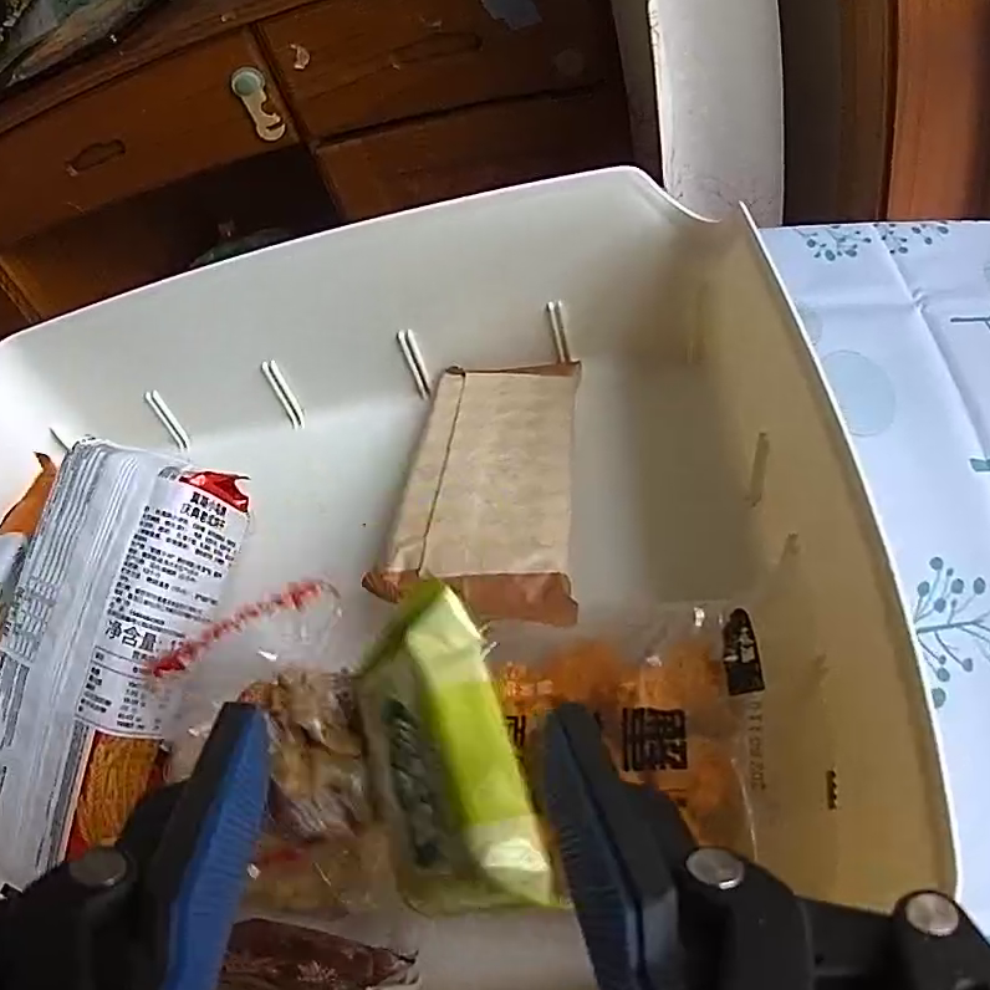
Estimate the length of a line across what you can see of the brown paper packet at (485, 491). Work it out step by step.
Real size: about 5.5 cm
Edges: (401, 490), (571, 493)
Size in pixels = sqrt((571 - 401)^2 + (493 - 490)^2) = 170 px
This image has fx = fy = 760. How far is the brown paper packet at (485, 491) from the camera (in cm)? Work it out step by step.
Distance = focal length * real size / size in pixels = 760 * 5.5 / 170 = 24.6 cm
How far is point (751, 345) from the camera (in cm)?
21.4
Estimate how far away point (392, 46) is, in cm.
63.9
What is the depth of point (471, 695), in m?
0.12
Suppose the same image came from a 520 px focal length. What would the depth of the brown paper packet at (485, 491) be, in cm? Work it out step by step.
Distance = focal length * real size / size in pixels = 520 * 5.5 / 170 = 16.8 cm
